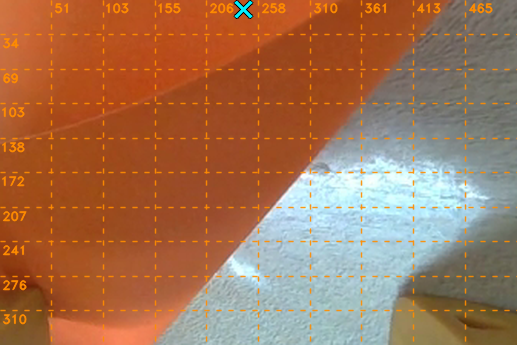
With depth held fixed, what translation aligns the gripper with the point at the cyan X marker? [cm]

Right: 0.2 cm, then up: 4.8 cm

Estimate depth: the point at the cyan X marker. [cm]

7.7 cm

